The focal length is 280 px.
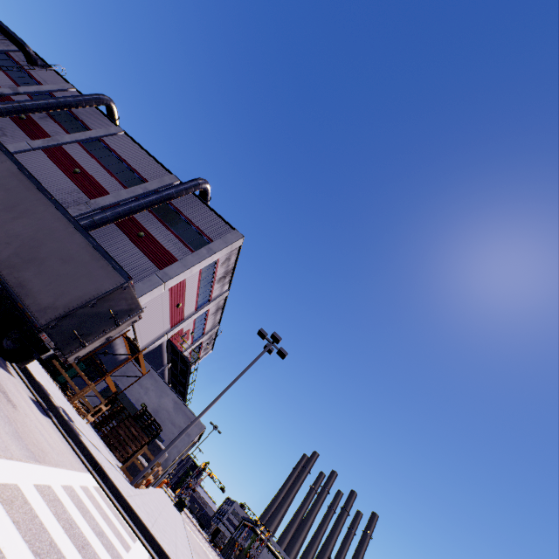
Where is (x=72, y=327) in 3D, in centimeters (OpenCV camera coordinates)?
(-622, 143, 838)

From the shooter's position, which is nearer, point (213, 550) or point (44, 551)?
point (44, 551)

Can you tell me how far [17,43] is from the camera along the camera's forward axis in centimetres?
2772

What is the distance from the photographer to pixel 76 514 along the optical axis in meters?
5.20

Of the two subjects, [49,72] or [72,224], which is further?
[49,72]

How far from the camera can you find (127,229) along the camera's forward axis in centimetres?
2027

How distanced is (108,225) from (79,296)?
13.6 m

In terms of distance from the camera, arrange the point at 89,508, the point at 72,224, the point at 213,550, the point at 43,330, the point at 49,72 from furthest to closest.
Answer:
1. the point at 213,550
2. the point at 49,72
3. the point at 72,224
4. the point at 43,330
5. the point at 89,508

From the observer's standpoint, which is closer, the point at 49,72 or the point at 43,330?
the point at 43,330

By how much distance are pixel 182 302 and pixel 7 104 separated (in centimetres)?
2004

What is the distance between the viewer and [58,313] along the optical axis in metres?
8.12

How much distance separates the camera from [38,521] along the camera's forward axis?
381 cm

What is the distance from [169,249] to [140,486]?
1407cm

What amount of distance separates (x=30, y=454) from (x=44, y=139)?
88.5ft

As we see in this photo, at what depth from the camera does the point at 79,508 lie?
18.1 ft

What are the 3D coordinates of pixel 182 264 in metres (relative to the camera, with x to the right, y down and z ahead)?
(-6.79, -1.07, 19.66)

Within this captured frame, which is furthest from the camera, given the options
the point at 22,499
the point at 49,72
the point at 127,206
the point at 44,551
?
the point at 49,72

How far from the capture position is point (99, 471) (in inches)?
350

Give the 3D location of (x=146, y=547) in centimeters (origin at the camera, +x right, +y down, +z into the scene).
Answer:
(-380, 763, 797)

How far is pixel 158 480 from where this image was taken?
24859 millimetres

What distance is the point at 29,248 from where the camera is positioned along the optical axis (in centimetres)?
908

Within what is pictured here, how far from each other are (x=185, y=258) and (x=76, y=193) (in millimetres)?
9752

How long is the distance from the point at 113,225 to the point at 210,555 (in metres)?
43.7
